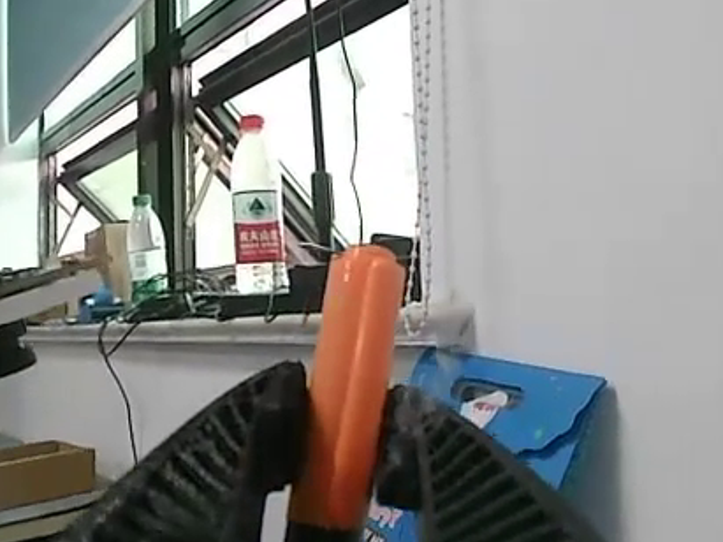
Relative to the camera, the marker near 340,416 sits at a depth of 12.4 centimeters.
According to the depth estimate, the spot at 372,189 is 117.6 centimeters from the camera.
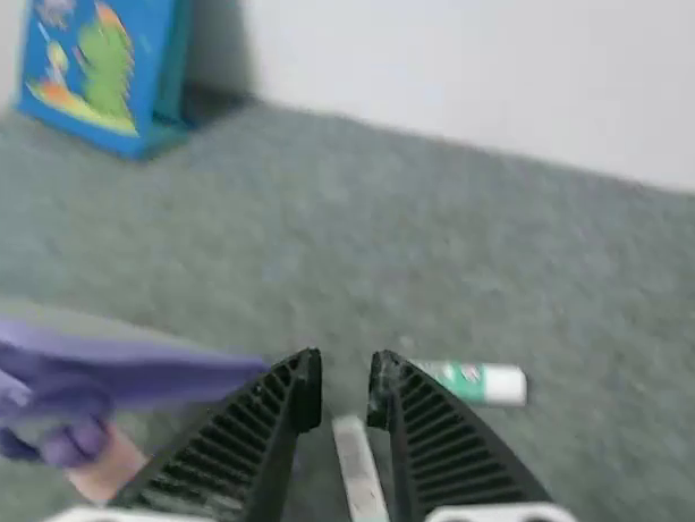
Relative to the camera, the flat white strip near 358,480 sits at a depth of 24.9 centimeters.
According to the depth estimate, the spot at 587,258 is 36.5 centimeters from the camera.
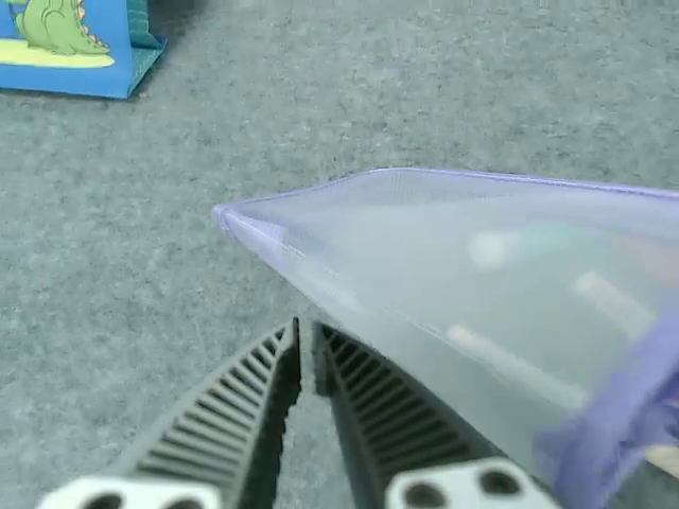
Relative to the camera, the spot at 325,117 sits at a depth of 36.1 centimeters.
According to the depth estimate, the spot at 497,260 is 26.3 centimeters from the camera.
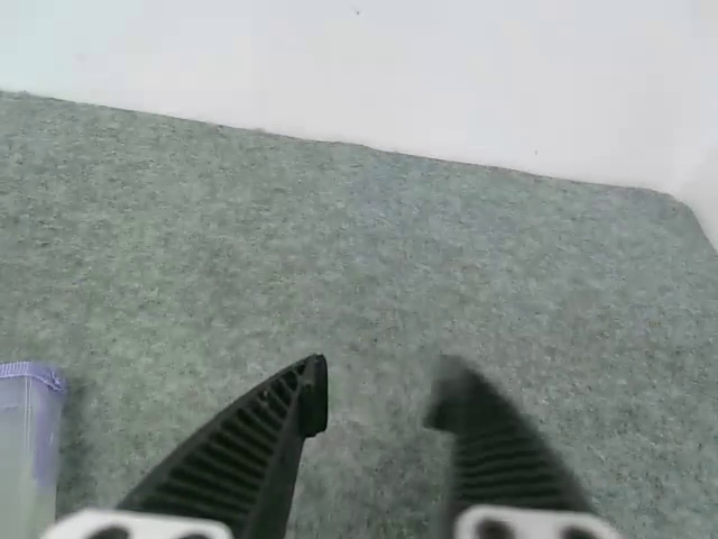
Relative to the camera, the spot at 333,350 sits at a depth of 34.6 centimeters.
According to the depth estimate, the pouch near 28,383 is 28.0 centimeters from the camera.
